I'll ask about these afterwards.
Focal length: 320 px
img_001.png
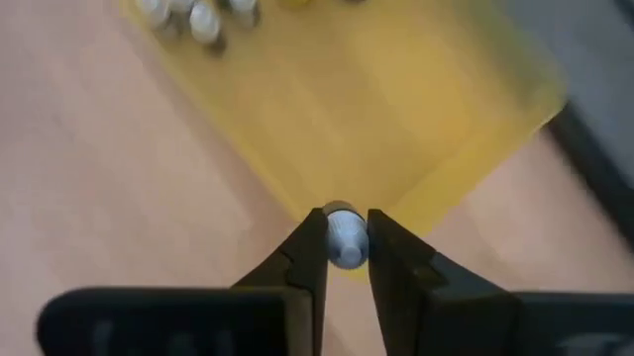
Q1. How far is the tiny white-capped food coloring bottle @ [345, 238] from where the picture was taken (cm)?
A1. 9.5

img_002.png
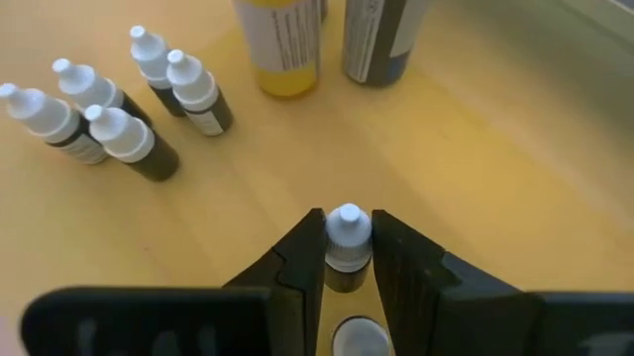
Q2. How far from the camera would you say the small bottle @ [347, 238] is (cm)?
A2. 9.7

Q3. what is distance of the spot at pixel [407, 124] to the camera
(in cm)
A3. 16.5

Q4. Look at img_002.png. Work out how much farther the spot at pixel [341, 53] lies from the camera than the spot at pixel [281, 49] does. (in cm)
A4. 4.5

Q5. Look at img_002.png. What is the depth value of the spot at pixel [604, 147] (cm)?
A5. 15.9

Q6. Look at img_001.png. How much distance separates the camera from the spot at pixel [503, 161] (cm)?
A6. 26.9

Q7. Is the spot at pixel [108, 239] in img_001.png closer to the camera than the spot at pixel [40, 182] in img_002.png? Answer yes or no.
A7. no

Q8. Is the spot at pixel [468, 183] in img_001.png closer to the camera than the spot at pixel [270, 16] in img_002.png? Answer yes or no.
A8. no

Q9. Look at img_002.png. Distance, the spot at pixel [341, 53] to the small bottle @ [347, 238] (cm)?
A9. 12.4

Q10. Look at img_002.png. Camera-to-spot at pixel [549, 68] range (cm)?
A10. 17.7

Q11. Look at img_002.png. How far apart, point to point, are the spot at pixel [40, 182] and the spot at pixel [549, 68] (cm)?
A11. 27.2

